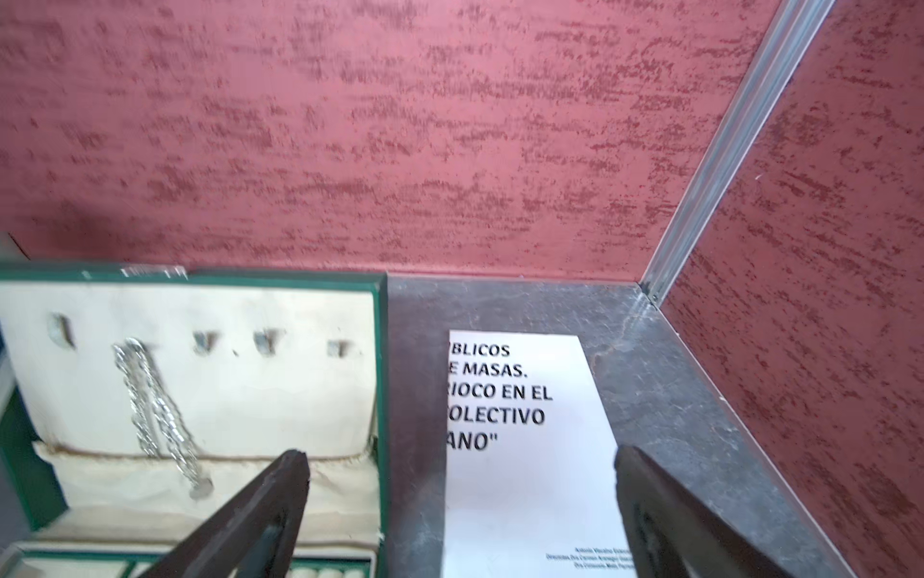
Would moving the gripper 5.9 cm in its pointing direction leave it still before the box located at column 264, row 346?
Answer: Yes.
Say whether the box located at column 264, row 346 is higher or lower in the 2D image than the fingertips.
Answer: Higher.
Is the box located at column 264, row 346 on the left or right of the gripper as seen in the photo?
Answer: Left.
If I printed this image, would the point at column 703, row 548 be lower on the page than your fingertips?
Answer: Yes.
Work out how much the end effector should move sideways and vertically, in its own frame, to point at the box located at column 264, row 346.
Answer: Left by 11.6 cm; down by 3.0 cm.
